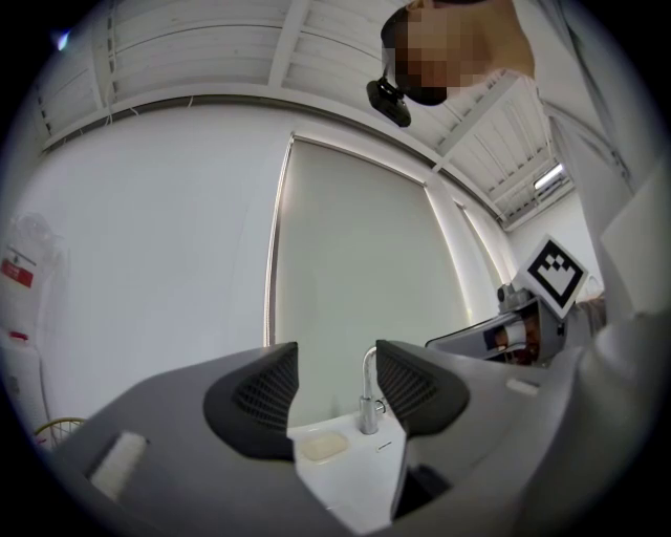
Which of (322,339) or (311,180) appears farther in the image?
(311,180)

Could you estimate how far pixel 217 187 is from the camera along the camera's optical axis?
19.93 inches

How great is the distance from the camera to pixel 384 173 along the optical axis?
1.336 metres

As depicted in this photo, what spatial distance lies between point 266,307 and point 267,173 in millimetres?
598

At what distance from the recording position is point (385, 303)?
29.18 inches

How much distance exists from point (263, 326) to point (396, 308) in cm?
61.7

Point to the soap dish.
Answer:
[323,446]

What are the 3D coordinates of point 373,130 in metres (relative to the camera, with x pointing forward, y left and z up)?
(1.258, -0.366, 1.374)

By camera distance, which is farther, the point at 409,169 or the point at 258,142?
the point at 409,169

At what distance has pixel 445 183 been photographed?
5.195ft

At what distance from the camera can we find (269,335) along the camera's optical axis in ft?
1.589

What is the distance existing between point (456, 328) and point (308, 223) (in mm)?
1172

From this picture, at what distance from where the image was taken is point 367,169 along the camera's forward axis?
124.0 cm

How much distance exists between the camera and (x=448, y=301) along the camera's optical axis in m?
0.966

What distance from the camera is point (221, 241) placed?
44.2cm

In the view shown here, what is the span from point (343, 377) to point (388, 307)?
14.93 inches

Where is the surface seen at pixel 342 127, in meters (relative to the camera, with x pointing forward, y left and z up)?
(1.100, -0.046, 1.222)

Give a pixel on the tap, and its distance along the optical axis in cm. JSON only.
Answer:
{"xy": [367, 404], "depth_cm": 34.2}

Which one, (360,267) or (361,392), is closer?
(361,392)
